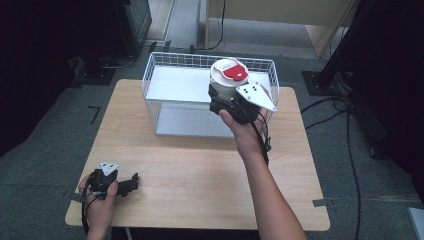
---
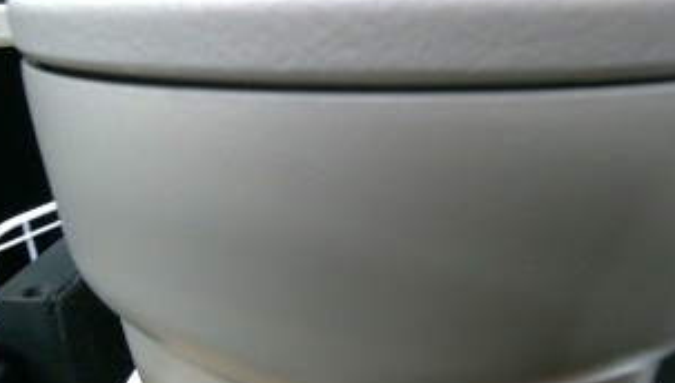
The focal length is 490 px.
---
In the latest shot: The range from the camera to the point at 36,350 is 6.8 cm.
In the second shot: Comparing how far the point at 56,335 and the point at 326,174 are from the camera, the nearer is the point at 326,174.
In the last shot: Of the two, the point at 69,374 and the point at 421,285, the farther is the point at 69,374.
